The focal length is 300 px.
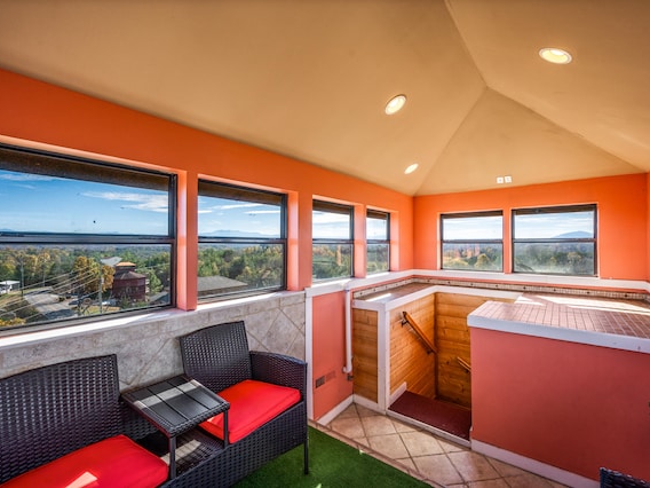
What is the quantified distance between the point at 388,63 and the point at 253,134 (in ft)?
4.46

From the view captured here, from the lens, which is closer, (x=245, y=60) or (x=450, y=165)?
(x=245, y=60)

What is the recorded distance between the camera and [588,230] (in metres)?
4.34

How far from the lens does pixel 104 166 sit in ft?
7.36

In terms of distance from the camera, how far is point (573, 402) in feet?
8.53

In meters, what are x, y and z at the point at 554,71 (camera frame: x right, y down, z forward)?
(1.84, -1.38, 2.33)

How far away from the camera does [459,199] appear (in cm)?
536

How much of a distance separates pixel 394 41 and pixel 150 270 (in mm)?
2700

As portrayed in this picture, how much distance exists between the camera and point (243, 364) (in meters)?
2.64

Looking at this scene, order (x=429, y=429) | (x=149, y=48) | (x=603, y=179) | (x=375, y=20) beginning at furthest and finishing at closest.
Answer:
(x=603, y=179), (x=429, y=429), (x=375, y=20), (x=149, y=48)

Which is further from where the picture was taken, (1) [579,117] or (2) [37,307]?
(1) [579,117]

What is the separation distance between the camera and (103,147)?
2.09 m

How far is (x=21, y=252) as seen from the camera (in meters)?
1.93

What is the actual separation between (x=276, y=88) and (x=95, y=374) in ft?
7.70

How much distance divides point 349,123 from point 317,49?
38.7 inches

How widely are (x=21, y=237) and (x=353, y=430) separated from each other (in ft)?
11.5

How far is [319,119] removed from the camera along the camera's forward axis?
2969mm

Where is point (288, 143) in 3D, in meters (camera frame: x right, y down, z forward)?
(-0.36, -1.03, 3.12)

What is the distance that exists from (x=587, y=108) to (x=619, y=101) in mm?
410

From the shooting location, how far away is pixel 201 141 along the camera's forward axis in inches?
103

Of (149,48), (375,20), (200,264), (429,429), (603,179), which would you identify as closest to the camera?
(149,48)

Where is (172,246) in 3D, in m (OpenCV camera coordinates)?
(-1.27, 0.02, 2.59)
